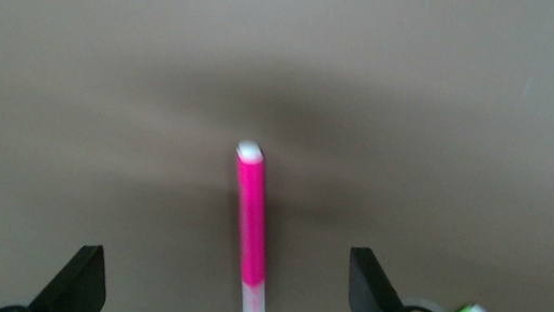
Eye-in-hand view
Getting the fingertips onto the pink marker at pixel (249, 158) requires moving 0.01 metres to the right, 0.01 metres up and 0.11 metres forward.
